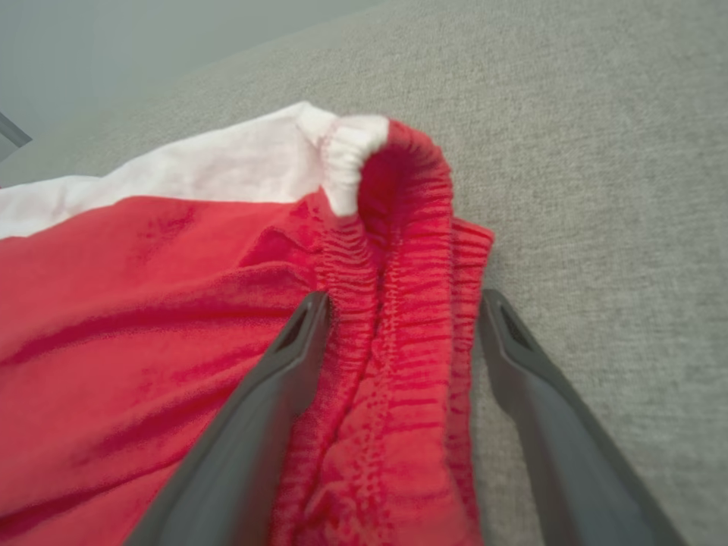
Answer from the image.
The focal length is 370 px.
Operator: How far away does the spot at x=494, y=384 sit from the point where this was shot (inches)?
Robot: 3.2 inches
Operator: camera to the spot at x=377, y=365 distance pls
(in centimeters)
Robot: 9.3 centimeters
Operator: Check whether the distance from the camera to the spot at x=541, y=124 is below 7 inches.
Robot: Yep
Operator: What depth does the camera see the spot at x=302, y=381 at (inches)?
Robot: 3.3 inches
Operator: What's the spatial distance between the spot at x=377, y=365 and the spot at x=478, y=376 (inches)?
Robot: 1.0 inches
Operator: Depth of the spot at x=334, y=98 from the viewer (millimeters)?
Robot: 171 millimeters
